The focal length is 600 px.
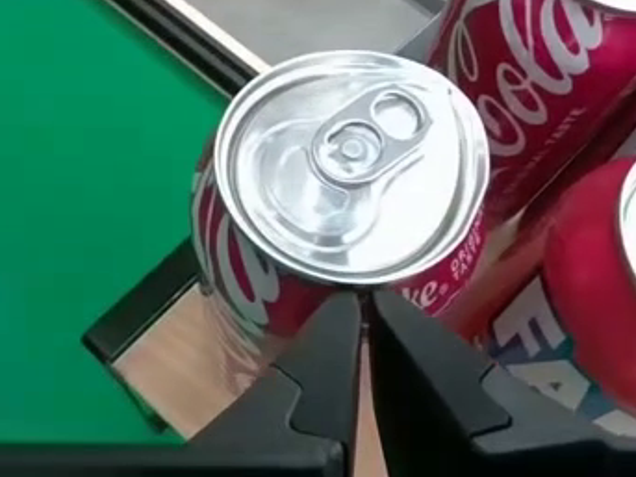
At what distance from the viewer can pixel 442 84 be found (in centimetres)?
12.5

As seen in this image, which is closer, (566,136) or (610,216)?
(610,216)

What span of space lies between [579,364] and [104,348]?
13.3 centimetres

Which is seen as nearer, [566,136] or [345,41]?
[566,136]

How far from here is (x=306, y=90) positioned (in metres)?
0.126

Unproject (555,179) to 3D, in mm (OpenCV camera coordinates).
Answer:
(82, -21, 207)

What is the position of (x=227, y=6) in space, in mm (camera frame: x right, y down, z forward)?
(-239, -610, 1560)

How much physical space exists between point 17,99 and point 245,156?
36.6 cm

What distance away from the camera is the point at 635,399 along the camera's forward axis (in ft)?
0.406

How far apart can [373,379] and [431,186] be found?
39 millimetres

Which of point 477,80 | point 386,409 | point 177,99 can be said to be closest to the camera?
point 386,409

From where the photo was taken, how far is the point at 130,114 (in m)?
0.426

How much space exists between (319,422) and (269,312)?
0.194 feet

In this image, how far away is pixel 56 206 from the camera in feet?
1.278

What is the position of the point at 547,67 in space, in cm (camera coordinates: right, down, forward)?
(6.3, -4.7, 16.2)

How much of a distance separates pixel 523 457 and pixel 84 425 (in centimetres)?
33.2

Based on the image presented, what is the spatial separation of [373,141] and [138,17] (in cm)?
40.0

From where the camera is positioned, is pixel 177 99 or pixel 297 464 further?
pixel 177 99

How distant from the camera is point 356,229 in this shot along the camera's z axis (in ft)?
0.370

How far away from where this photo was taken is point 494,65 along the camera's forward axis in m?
0.172

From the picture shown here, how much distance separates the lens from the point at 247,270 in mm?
118

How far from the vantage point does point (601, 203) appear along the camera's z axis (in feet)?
0.423

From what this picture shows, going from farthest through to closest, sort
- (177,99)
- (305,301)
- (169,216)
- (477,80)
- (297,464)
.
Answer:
(177,99), (169,216), (477,80), (305,301), (297,464)
